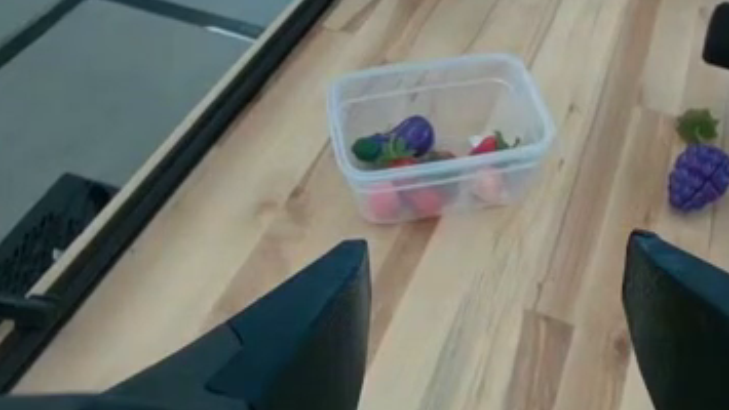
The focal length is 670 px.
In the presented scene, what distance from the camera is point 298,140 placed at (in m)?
0.64

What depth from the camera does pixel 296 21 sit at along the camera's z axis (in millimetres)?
735

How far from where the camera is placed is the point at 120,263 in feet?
1.84

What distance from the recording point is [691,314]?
0.08m

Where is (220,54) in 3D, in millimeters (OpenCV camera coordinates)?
(-429, -458, 2032)

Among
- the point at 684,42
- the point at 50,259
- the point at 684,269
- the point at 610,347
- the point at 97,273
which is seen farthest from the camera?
the point at 50,259

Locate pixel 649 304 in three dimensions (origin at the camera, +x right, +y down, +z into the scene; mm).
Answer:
(40, 14, 92)

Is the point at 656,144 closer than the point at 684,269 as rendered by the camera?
No

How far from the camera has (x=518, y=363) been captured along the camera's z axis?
48.9 centimetres

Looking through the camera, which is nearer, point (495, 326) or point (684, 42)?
point (495, 326)

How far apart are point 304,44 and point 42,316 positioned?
377 millimetres

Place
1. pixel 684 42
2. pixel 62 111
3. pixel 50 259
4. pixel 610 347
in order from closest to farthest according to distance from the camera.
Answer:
pixel 610 347 < pixel 684 42 < pixel 50 259 < pixel 62 111

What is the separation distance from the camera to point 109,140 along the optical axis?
182.1 centimetres

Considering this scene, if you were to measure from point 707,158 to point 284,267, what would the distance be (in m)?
0.37

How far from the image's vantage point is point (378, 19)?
2.475 feet

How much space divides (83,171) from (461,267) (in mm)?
1451

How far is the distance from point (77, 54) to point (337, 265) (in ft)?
7.20

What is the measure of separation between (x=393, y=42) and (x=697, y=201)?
0.36 metres

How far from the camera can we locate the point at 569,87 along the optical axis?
67.1 centimetres

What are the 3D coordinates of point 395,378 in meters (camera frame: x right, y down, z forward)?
(0.024, 0.124, 0.489)

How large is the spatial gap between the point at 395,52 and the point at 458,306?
31.6 cm

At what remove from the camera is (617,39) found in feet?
2.35

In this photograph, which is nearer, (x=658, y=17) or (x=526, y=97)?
(x=526, y=97)
